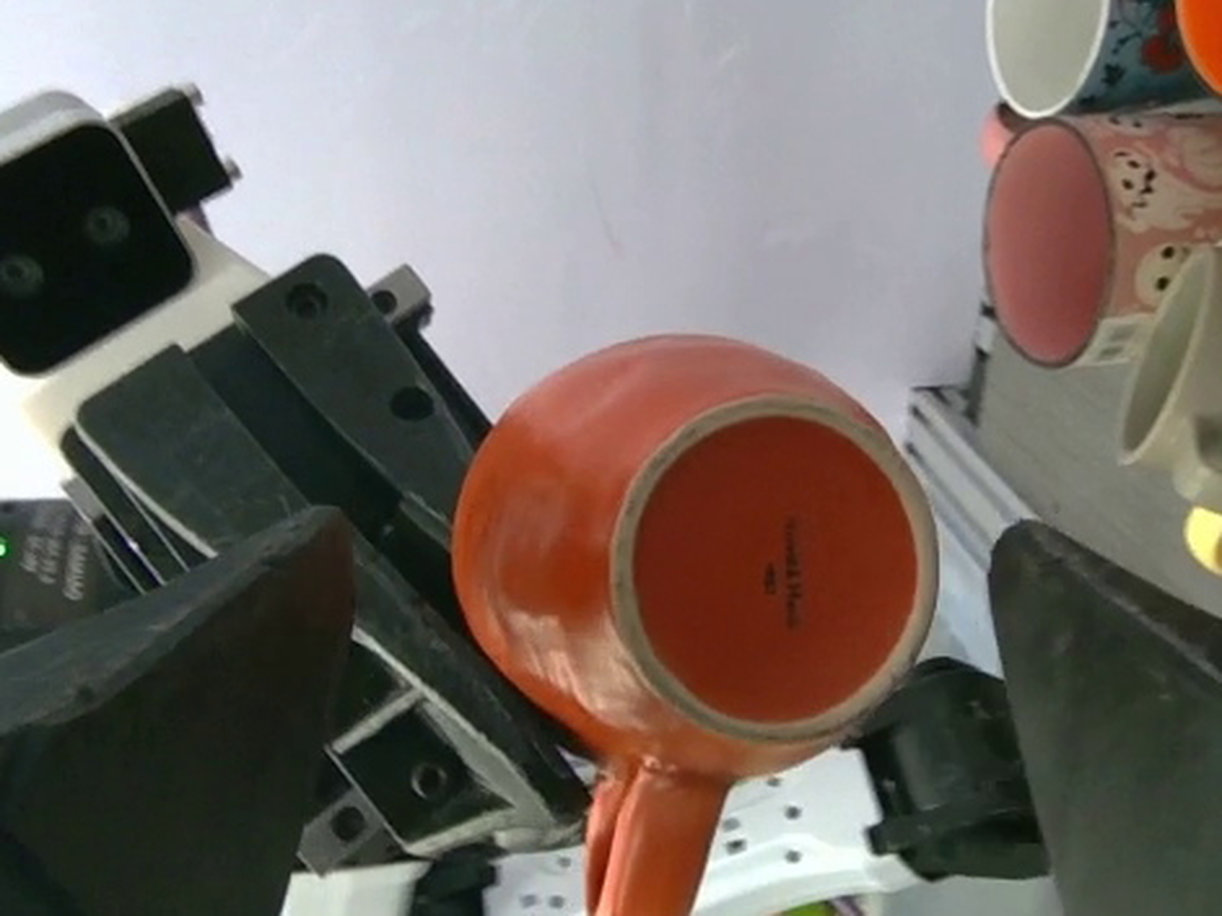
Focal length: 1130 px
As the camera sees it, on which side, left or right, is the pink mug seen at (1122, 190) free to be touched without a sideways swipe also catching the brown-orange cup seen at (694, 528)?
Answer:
right
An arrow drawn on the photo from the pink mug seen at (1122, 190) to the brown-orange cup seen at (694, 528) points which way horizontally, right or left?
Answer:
left
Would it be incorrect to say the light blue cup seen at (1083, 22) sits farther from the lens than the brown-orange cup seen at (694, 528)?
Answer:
no
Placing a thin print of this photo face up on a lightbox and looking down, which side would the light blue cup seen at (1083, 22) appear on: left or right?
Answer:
right
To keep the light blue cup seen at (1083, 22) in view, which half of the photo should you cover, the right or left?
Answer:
left
